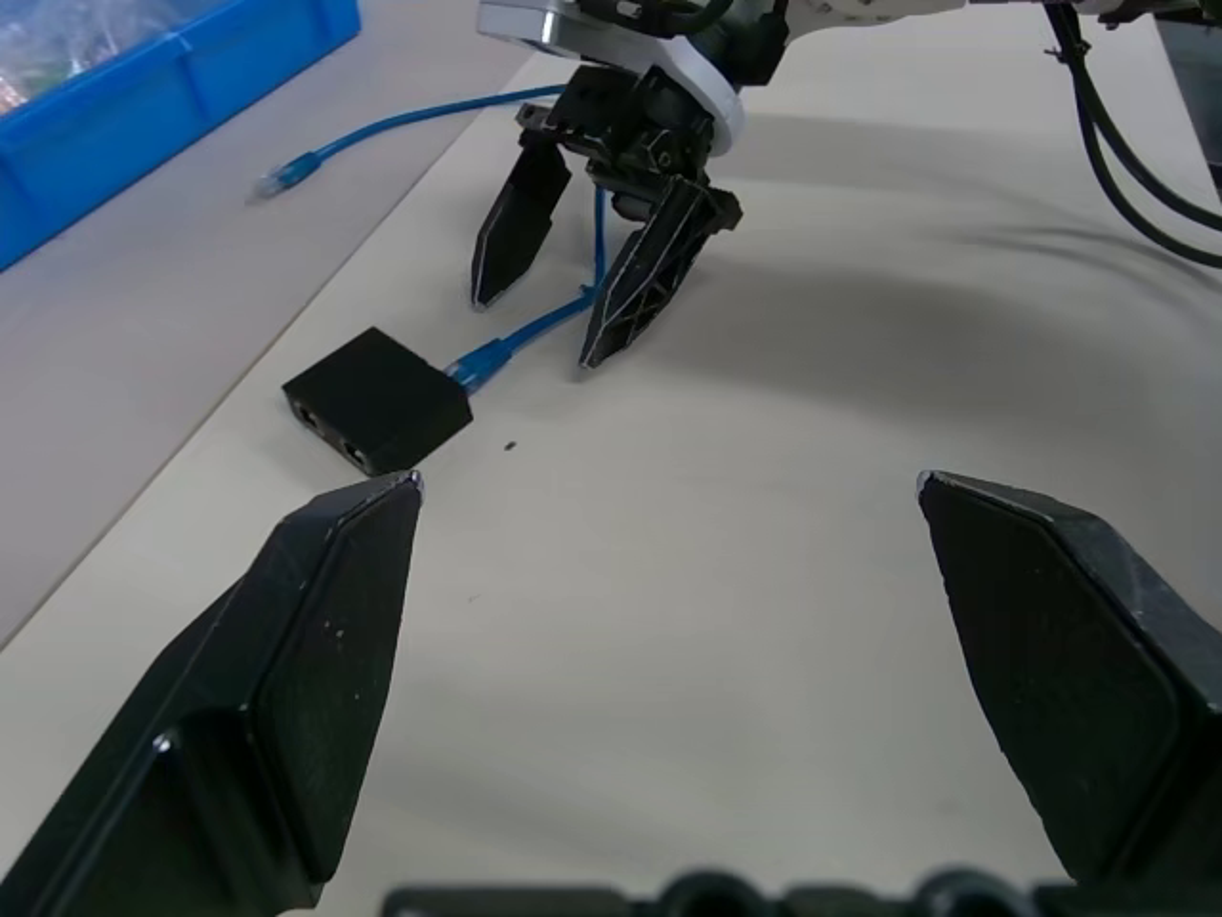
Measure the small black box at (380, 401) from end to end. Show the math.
Real size ≈ 4.8 cm
Edge pixels: (327, 443), (429, 363)
Size in pixels = √((429 - 327)² + (443 - 363)²) = 130 px
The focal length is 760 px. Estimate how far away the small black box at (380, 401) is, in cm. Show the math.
Depth = focal length × real size / size in pixels = 760 × 4.8 / 130 = 28.1 cm
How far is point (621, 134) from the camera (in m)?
0.274
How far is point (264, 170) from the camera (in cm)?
42.2
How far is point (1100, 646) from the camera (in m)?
0.067
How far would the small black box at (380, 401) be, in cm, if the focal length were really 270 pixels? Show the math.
Depth = focal length × real size / size in pixels = 270 × 4.8 / 130 = 10.0 cm
